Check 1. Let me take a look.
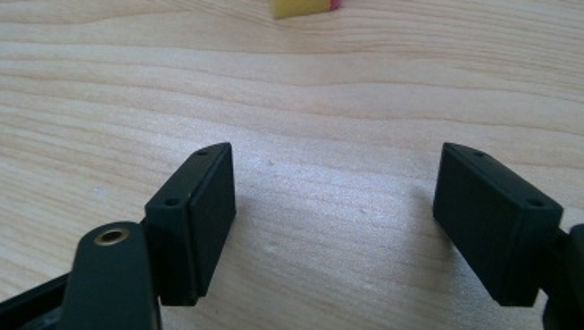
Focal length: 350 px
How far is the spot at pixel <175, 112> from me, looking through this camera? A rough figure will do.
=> 5 inches
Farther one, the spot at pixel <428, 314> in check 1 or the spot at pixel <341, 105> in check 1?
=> The spot at pixel <341, 105> in check 1
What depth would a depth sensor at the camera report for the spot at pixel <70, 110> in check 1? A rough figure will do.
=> 5 inches
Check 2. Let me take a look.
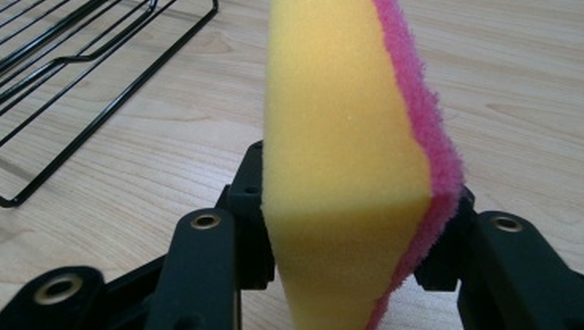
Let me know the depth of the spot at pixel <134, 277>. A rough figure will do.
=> 3 inches
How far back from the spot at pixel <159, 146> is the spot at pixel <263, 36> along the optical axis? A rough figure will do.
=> 2 inches
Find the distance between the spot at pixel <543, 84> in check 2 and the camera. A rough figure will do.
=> 8 inches
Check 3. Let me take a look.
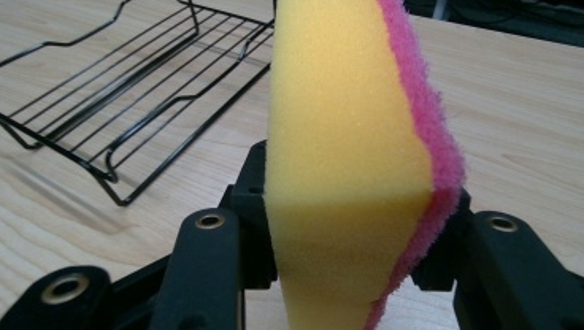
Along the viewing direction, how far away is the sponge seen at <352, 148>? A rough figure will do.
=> 2 inches
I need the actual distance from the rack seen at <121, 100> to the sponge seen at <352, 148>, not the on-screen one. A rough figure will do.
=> 12 inches
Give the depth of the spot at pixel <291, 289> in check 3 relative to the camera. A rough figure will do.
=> 3 inches
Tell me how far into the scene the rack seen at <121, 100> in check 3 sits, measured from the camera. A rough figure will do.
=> 12 inches
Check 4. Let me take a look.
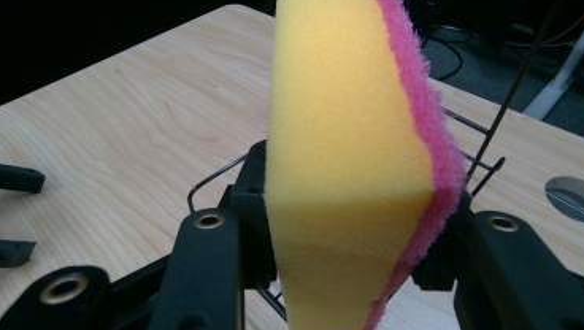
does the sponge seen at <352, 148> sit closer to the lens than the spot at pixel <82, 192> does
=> Yes
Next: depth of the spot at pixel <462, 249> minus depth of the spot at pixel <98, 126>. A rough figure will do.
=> -12 inches
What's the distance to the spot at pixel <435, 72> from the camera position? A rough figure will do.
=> 60 inches
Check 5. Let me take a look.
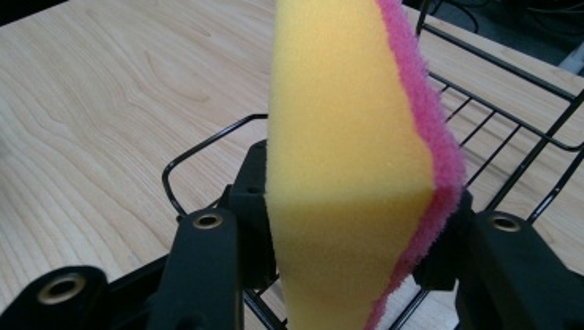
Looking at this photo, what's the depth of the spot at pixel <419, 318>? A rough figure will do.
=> 7 inches
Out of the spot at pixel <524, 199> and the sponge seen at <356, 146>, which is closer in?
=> The sponge seen at <356, 146>
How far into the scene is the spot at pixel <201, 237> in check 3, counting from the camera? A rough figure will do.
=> 3 inches
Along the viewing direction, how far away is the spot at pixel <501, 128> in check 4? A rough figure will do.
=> 14 inches
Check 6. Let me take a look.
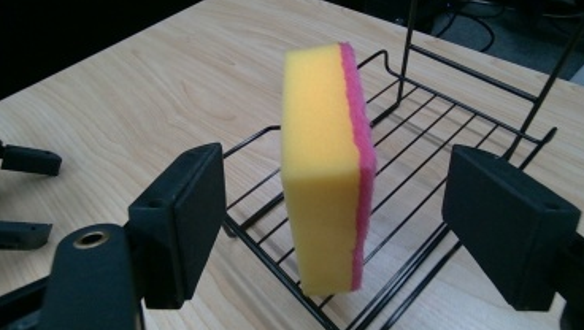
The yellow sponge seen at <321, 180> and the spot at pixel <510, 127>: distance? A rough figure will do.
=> 8 inches
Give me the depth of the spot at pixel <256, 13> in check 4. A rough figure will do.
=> 22 inches
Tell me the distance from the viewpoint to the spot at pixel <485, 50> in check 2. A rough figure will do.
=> 9 inches
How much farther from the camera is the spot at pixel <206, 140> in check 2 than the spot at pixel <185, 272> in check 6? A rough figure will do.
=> 5 inches
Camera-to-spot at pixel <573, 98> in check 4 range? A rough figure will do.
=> 54 inches
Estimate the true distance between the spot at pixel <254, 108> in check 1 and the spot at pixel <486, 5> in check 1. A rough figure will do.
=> 5 inches
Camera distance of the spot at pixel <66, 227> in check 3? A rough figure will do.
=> 9 inches
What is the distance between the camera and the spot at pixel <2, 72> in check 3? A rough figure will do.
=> 14 inches
